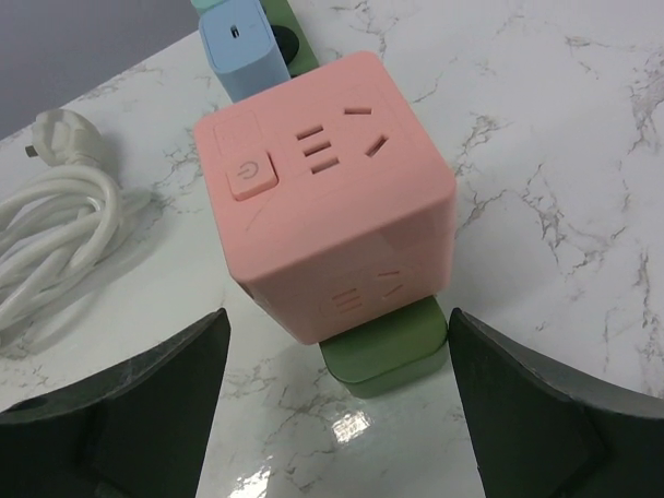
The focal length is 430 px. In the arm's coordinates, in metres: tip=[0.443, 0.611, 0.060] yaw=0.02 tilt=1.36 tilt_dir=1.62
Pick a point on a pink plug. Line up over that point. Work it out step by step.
Pink plug: at (331, 186)
Where the gripper would land: (337, 322)
Gap right in the picture: about 0.008 m
Gap up in the picture: about 0.016 m
Picture right, in the arm's axes = (cos(yaw), sin(yaw)) = (cos(0.02), sin(0.02)) = (1.000, 0.020)
Picture up, in the arm's axes = (-sin(yaw), cos(yaw)) = (-0.020, 1.000)
Move = gap right * picture right + gap up * picture up = 0.008 * (1.000, 0.020) + 0.016 * (-0.020, 1.000) = (0.008, 0.016) m
Target = tip + move = (0.443, 0.611) + (0.008, 0.016) = (0.451, 0.627) m
Length of the move = sqrt(0.008^2 + 0.016^2) = 0.018 m
Lined up to begin with (within 0.02 m)? 0.018 < 0.02, so yes
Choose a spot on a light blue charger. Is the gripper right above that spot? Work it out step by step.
Light blue charger: at (241, 49)
Where the gripper would land: (337, 322)
Gap right in the picture: about -0.030 m
Gap up in the picture: about 0.099 m
Picture right, in the arm's axes = (cos(yaw), sin(yaw)) = (cos(0.02), sin(0.02)) = (1.000, 0.020)
Picture up, in the arm's axes = (-sin(yaw), cos(yaw)) = (-0.020, 1.000)
Move = gap right * picture right + gap up * picture up = -0.030 * (1.000, 0.020) + 0.099 * (-0.020, 1.000) = (-0.032, 0.098) m
Target = tip + move = (0.443, 0.611) + (-0.032, 0.098) = (0.411, 0.709) m
Length of the move = sqrt((-0.032)^2 + 0.098^2) = 0.103 m
Lined up (within 0.02 m)? 0.103 >= 0.02, so no
